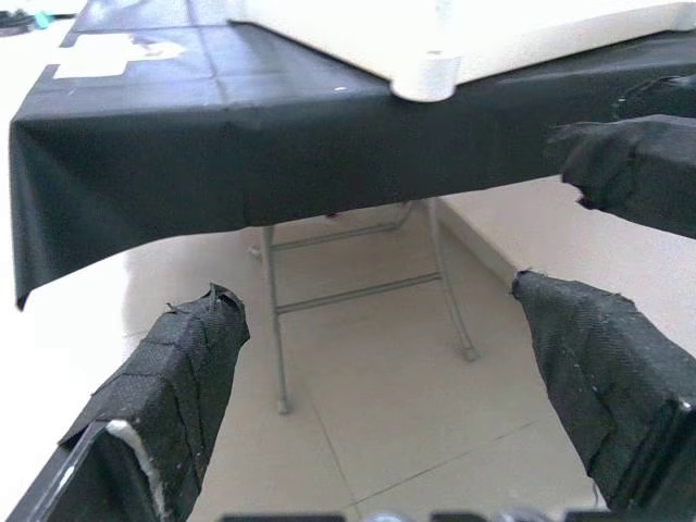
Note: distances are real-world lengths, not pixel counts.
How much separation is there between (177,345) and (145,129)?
0.339 meters

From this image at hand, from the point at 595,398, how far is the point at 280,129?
0.356 m

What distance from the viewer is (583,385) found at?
0.079 meters

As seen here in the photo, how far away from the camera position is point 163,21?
1.981ft

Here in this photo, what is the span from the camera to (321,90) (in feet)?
1.328

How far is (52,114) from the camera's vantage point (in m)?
0.340

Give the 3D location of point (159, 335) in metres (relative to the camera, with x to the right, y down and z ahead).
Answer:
(-0.035, 0.014, 0.080)

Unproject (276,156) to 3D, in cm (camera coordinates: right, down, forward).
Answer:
(-6.6, -9.3, 39.3)

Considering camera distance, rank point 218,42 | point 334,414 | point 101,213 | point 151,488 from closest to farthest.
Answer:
point 151,488 < point 101,213 < point 218,42 < point 334,414

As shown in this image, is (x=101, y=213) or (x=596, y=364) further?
(x=101, y=213)

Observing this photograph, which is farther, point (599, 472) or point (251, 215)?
point (251, 215)

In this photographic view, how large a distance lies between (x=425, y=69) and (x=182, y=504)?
36.9 centimetres

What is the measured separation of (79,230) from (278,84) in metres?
0.221

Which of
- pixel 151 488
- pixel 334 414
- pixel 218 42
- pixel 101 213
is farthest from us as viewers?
pixel 334 414

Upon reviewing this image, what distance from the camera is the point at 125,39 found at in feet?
1.729

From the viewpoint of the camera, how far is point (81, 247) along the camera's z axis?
384 mm

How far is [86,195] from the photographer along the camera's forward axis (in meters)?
0.367

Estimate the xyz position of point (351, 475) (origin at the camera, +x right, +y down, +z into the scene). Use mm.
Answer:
(2, 423, 865)

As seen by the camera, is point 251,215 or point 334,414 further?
point 334,414

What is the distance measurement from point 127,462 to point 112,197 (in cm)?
36.5

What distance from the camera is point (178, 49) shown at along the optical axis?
1.653ft

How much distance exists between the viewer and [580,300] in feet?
0.275

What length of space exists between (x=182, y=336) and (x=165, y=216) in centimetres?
34.8
